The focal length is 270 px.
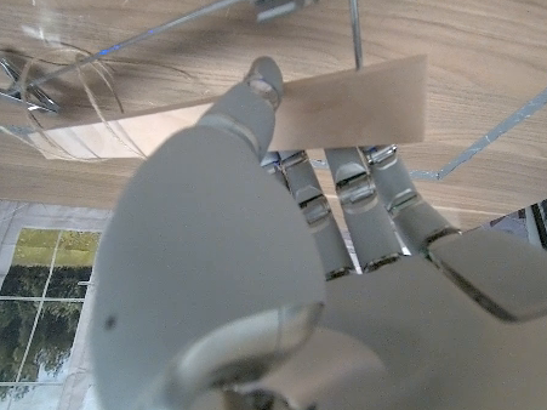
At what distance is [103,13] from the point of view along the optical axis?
8.52 inches

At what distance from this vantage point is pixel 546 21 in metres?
0.188

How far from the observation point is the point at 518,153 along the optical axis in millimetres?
326

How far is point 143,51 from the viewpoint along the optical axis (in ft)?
0.796

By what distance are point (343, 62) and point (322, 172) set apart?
0.594 feet

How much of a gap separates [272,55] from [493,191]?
40.9cm

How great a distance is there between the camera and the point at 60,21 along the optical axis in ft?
0.738

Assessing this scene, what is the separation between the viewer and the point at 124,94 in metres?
0.289

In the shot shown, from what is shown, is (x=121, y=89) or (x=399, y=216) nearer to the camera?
(x=399, y=216)

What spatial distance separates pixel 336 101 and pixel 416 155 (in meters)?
0.277

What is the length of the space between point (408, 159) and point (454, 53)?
152 mm

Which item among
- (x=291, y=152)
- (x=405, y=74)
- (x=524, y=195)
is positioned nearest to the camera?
(x=405, y=74)

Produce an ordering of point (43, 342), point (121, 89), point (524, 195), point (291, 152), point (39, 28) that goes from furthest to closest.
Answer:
1. point (43, 342)
2. point (524, 195)
3. point (121, 89)
4. point (39, 28)
5. point (291, 152)

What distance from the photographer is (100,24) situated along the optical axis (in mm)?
225

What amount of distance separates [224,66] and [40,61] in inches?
6.63

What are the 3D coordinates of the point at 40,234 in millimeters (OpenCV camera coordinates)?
(-470, 56, 573)

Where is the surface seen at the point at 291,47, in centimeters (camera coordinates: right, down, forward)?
(1.6, -11.9, 22.6)

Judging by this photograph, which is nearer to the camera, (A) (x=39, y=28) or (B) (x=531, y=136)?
(A) (x=39, y=28)

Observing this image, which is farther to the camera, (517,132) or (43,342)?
(43,342)

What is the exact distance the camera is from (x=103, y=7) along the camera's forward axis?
0.696 feet

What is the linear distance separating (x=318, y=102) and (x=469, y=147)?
298 millimetres

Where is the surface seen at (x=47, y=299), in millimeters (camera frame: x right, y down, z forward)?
(-428, 165, 533)

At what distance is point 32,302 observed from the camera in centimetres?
52.8
